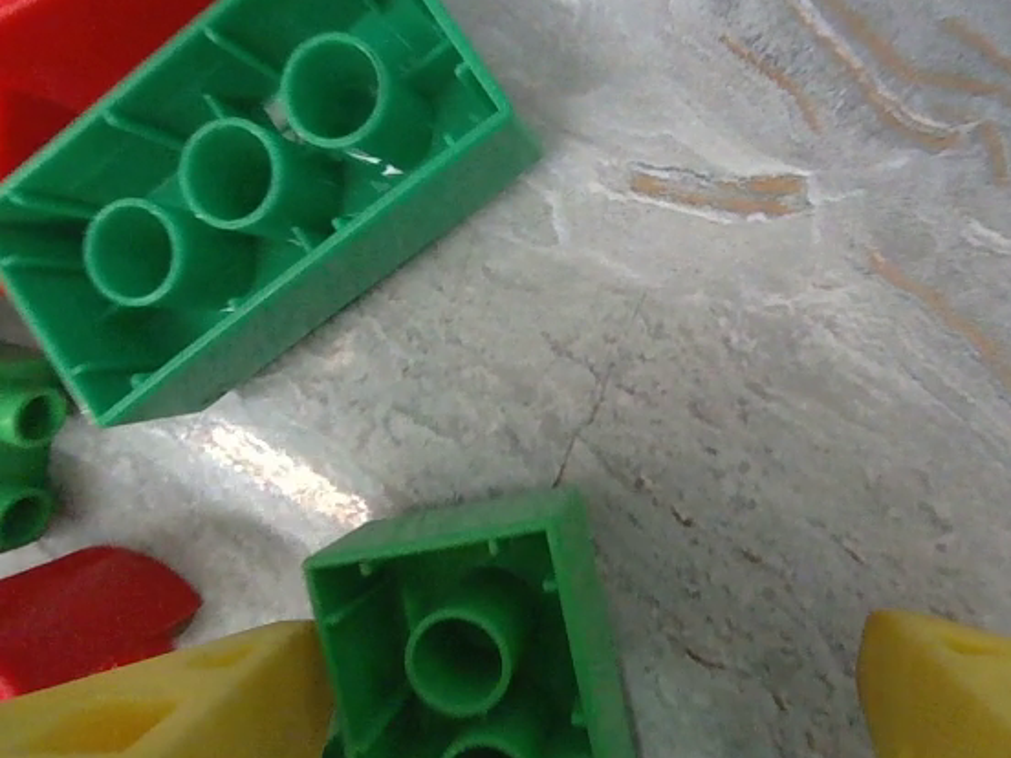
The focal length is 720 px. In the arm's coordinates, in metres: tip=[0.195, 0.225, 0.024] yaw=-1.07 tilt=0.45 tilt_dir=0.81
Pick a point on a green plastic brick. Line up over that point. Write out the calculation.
Green plastic brick: at (319, 125)
Going straight down, the gripper lands at: (596, 652)
Offset right in the image ≈ -0.031 m
Offset up in the image ≈ 0.067 m
Image right, in the arm's axes = (cos(yaw), sin(yaw)) = (cos(-1.07), sin(-1.07)) = (0.480, -0.877)
Image up, in the arm's axes = (-sin(yaw), cos(yaw)) = (0.877, 0.480)
Move = offset right · image right + offset up · image up = -0.031 · (0.480, -0.877) + 0.067 · (0.877, 0.480) = (0.044, 0.059) m
Goal = tip + move = (0.195, 0.225) + (0.044, 0.059) = (0.239, 0.284) m
Distance to move = √(0.044² + 0.059²) = 0.074 m
Already lined up (within 0.02 m)? 0.074 ≥ 0.02, so no
